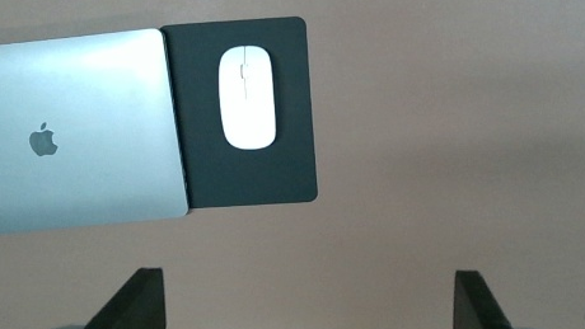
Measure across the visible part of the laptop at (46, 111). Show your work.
True span ≈ 21.1 cm
Edges: (39, 40), (59, 226)
Span in the image = √((59 − 39)² + (226 − 40)²) = 187 px
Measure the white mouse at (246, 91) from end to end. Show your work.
True span ≈ 11.3 cm
Edges: (243, 46), (250, 148)
Span in the image = √((250 − 243)² + (148 − 46)²) = 102 px
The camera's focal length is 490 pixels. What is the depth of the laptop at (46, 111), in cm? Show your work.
Distance = focal length × true span ÷ span in the image = 490 × 21.1 ÷ 187 = 55.3 cm
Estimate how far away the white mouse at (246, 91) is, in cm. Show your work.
Distance = focal length × true span ÷ span in the image = 490 × 11.3 ÷ 102 = 54.3 cm
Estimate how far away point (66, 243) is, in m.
0.574
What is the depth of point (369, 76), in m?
0.546
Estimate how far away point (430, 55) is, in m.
0.542
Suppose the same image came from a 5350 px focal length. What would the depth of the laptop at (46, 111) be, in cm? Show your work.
Distance = focal length × true span ÷ span in the image = 5350 × 21.1 ÷ 187 = 603.7 cm
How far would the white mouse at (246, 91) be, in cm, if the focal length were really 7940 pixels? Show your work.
Distance = focal length × true span ÷ span in the image = 7940 × 11.3 ÷ 102 = 879.6 cm
